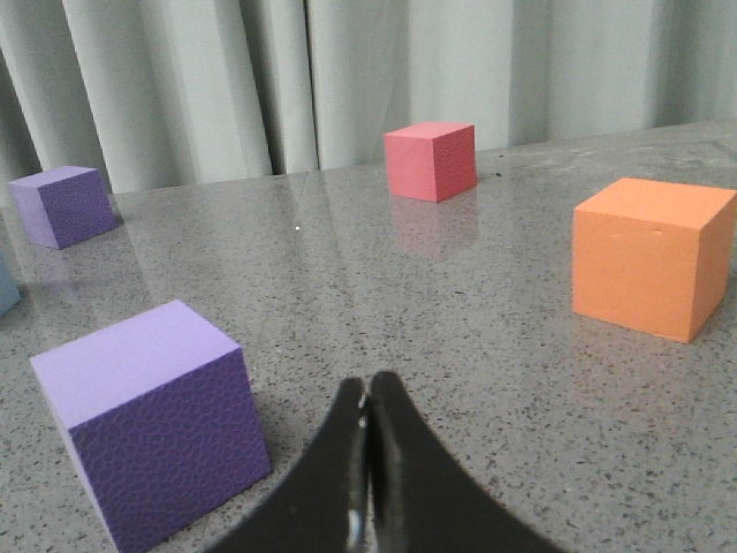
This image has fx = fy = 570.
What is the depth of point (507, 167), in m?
0.599
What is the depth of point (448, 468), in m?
0.079
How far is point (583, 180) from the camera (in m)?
0.532
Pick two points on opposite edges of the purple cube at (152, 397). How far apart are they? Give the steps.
Real span ≈ 8.3 cm
Opposite edges: (121, 322), (202, 514)
Span in pixels = sqrt((202 - 121)^2 + (514 - 322)^2) = 208 px
